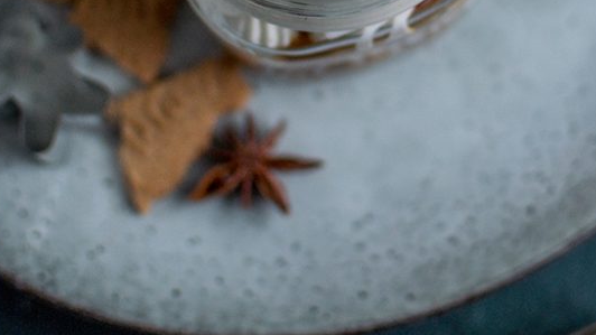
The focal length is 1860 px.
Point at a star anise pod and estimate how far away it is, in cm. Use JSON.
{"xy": [250, 166], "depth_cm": 45.9}
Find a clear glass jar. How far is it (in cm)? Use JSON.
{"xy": [323, 12], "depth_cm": 39.0}
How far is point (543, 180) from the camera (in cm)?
46.8
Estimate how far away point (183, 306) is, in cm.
46.1
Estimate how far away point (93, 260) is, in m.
0.461
